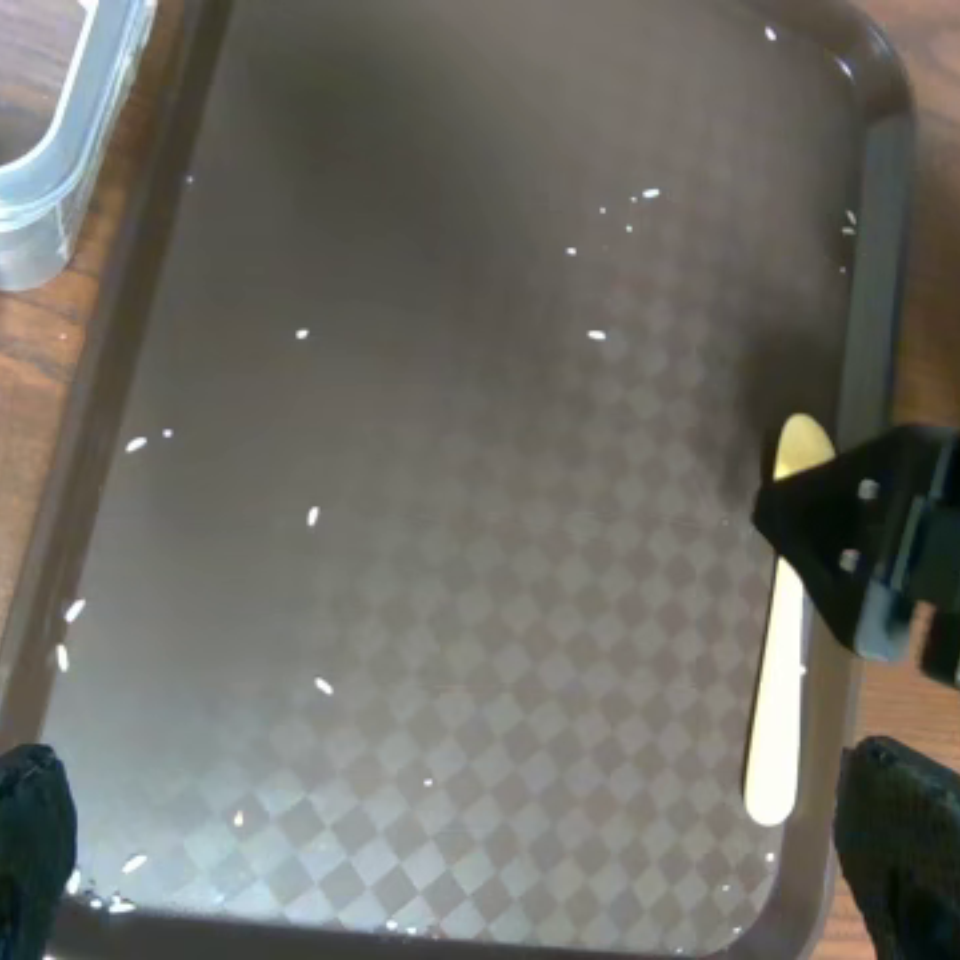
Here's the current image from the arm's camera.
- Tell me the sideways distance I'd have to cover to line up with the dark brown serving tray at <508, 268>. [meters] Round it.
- Right 0.02 meters
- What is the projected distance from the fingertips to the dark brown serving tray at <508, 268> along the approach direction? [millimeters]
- Approximately 251 millimeters
